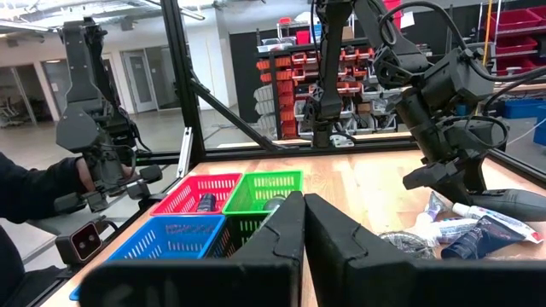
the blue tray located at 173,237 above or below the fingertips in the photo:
below
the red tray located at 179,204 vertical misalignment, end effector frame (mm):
203 down
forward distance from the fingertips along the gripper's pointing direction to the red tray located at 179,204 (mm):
335
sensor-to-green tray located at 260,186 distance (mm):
524
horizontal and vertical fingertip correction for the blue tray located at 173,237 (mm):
160 left, 200 down
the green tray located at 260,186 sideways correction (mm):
39 left
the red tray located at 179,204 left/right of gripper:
left
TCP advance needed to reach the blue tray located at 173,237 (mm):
237
